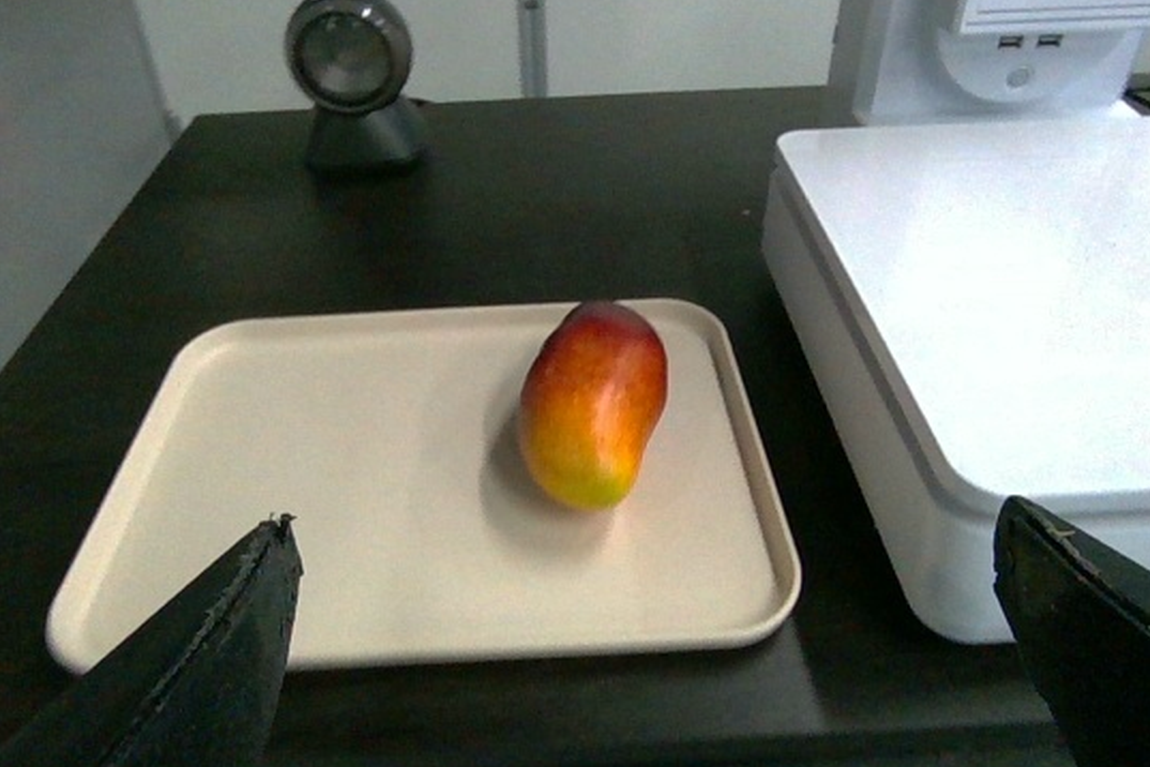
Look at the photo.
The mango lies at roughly 37.3 centimeters from the camera.
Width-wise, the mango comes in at 6.2 centimeters.
